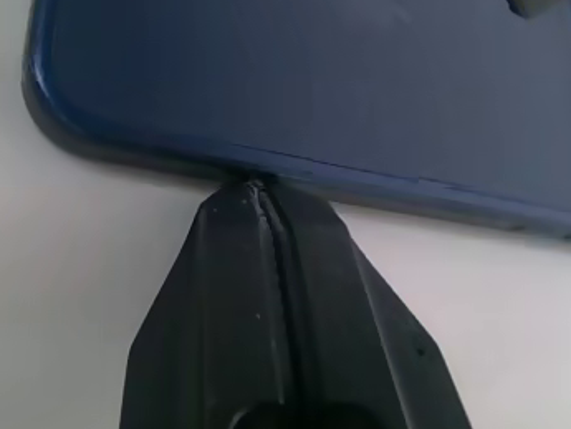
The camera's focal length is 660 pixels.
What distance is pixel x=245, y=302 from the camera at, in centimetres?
about 6.5 centimetres
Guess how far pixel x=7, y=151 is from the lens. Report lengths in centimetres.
about 9.1 centimetres
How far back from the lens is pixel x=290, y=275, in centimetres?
about 7.0 centimetres
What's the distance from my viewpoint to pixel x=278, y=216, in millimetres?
about 81 millimetres
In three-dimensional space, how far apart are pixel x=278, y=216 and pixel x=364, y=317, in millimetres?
about 19 millimetres
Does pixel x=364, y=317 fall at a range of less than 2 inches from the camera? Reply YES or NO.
NO
